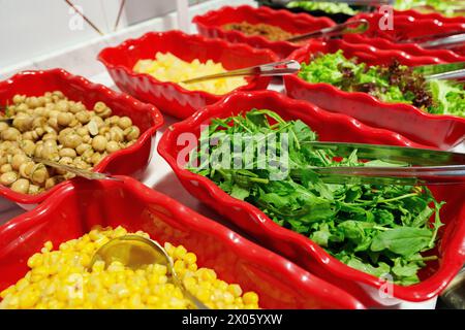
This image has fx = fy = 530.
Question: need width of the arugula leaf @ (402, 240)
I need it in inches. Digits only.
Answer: 1

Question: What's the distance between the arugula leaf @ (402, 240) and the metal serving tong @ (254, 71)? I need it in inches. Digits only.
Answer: 12

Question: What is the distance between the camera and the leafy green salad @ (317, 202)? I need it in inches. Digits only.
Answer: 19

